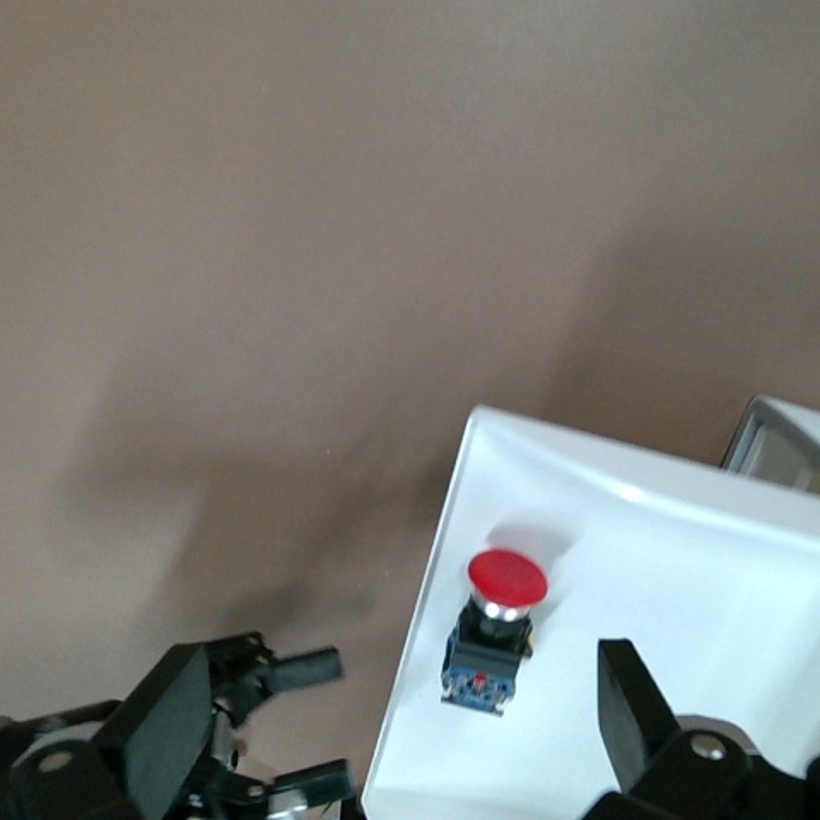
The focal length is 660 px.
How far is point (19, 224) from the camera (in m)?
0.44
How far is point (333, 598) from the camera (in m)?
0.53
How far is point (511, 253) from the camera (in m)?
0.42
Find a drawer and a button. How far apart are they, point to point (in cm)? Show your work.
Drawer: pixel (716, 581), depth ≈ 32.6 cm
Button: pixel (494, 629), depth ≈ 31.6 cm
Difference across the image ≈ 11.3 cm
Depth difference = 32.6 − 31.6 = 1.0 cm
Total distance = √(difference across the image² + depth difference²) = √(11.3² + 1.0²) = 11.3 cm
